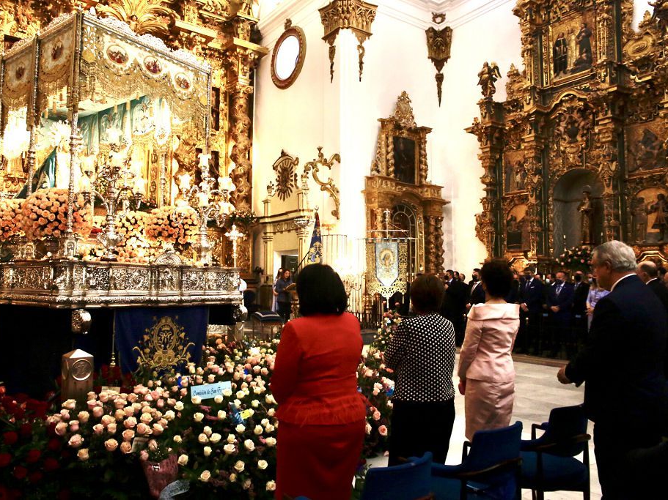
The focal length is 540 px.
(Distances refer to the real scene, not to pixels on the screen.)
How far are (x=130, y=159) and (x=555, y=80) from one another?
11.5 m

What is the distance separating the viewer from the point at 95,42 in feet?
21.1

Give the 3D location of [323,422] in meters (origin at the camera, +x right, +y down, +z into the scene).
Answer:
(-0.05, 0.80, 2.52)

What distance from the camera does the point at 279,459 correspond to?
2.62m

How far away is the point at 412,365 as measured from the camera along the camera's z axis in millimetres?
3398

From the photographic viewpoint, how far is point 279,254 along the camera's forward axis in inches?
679

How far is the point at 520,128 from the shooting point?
15267 mm

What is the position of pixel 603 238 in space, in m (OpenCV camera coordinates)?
(6.58, -0.29, 13.48)

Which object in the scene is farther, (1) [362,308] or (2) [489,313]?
(1) [362,308]

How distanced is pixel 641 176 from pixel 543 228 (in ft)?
8.68

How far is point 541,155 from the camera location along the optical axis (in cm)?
1520

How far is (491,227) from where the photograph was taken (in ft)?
51.9

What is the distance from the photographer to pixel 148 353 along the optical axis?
19.1 feet

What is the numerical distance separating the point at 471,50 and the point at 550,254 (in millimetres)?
6843

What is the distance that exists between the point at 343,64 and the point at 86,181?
9905mm

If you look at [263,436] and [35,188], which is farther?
[35,188]

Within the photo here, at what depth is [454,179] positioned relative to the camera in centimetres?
1736

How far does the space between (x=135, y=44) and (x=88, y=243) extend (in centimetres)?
265

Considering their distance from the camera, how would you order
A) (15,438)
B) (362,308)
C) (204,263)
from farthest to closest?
(362,308)
(204,263)
(15,438)

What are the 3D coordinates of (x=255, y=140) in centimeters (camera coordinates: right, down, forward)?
(-269, -374, 1859)

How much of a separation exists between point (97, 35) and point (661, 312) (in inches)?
253

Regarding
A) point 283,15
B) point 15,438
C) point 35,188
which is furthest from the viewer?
point 283,15

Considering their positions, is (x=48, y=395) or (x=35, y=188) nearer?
(x=48, y=395)
